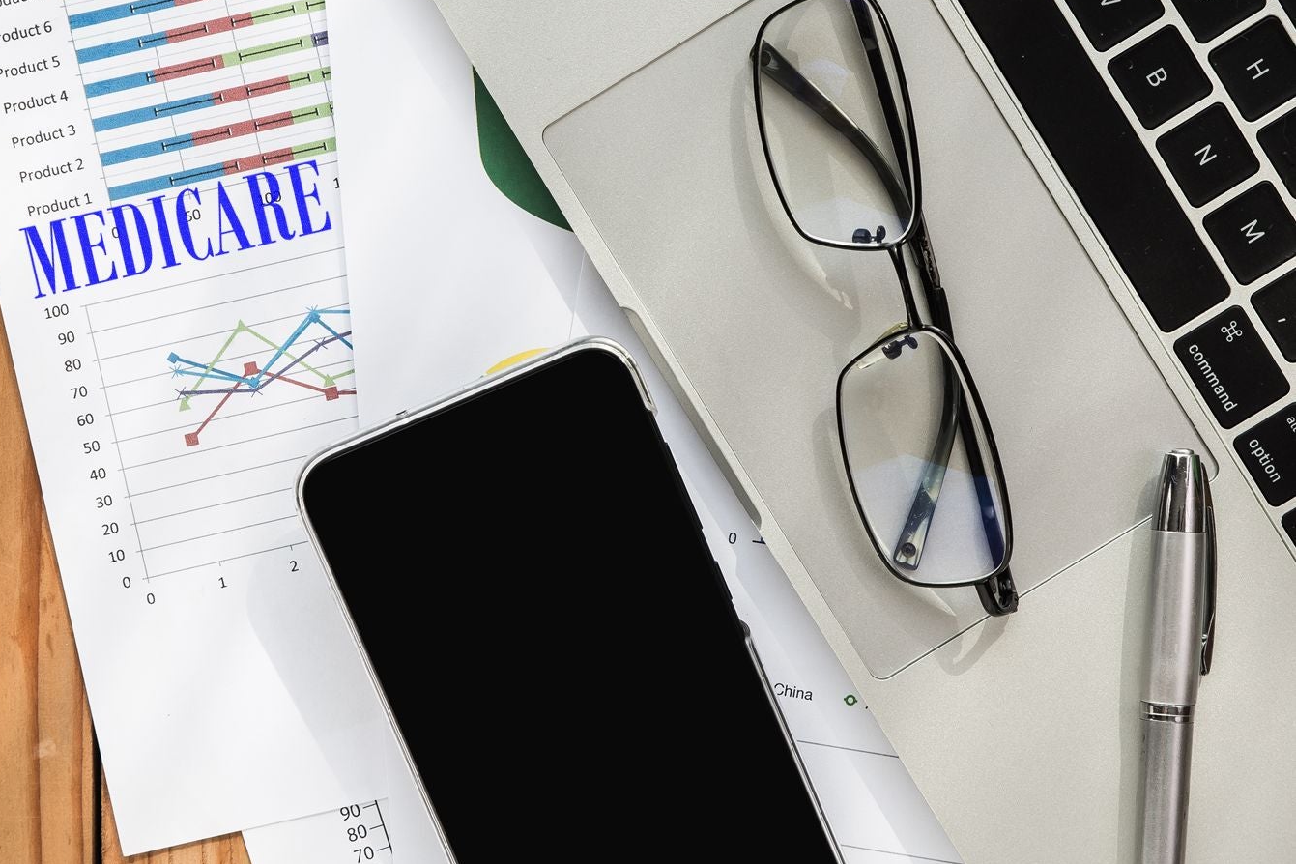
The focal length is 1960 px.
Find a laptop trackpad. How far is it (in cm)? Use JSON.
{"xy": [846, 300], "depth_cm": 41.2}
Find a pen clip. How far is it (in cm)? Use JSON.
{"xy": [1209, 579], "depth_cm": 39.8}
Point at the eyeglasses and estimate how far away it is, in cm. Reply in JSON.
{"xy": [915, 360], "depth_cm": 40.6}
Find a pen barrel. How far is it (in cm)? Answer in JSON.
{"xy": [1162, 834], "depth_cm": 40.1}
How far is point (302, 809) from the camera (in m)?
0.445
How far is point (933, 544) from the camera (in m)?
0.408
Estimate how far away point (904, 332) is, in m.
0.405
